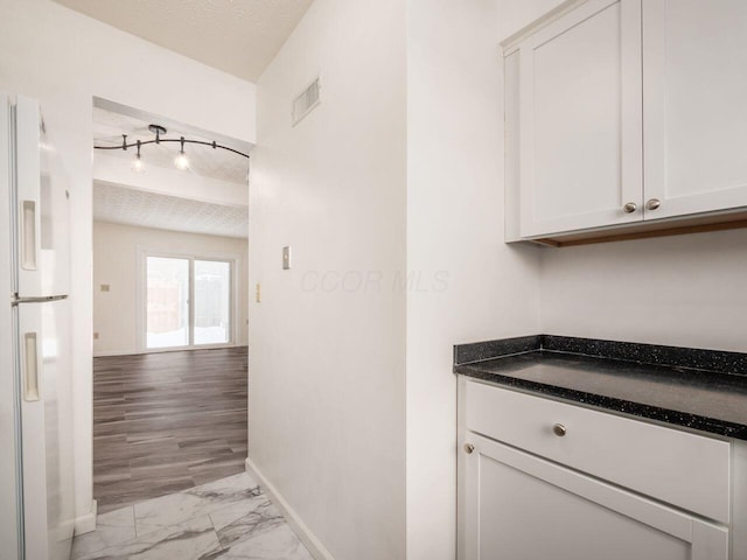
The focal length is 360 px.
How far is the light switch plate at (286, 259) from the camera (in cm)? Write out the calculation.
Edges: (286, 245), (286, 270)
Actual size ≈ 13.1 cm
Size in the image = 270 − 245 = 25 px
Distance from the camera = focal length × actual size ÷ size in the image = 360 × 13.1 ÷ 25 = 188.6 cm
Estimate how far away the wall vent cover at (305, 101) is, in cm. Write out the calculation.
Edges: (319, 78), (293, 125)
Actual size ≈ 26.7 cm
Size in the image = √((319 − 293)² + (125 − 78)²) = 54 px
Distance from the camera = focal length × actual size ÷ size in the image = 360 × 26.7 ÷ 54 = 178.0 cm
